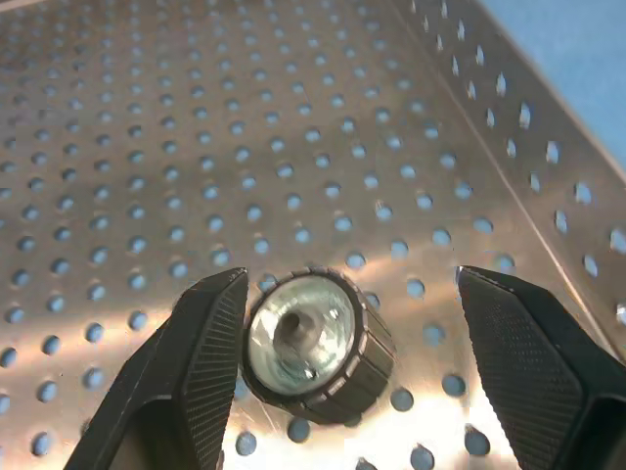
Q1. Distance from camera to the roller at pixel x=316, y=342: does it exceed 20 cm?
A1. nope

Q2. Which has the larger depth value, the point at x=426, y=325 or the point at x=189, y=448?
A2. the point at x=426, y=325

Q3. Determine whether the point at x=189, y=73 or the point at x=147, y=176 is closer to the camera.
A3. the point at x=147, y=176

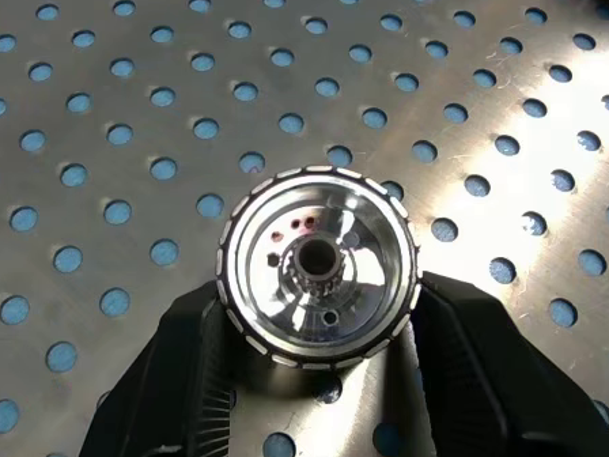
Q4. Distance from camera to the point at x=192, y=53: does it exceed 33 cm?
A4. nope

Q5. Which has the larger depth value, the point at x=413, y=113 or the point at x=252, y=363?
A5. the point at x=413, y=113

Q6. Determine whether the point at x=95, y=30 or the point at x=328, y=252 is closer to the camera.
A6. the point at x=328, y=252

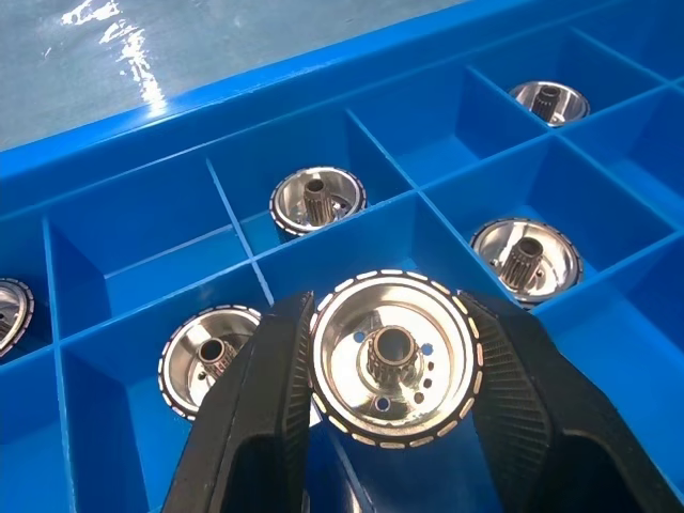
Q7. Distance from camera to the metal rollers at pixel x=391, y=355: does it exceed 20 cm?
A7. nope

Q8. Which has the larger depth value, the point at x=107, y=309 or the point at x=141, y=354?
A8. the point at x=107, y=309

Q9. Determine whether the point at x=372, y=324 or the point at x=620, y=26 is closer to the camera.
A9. the point at x=372, y=324

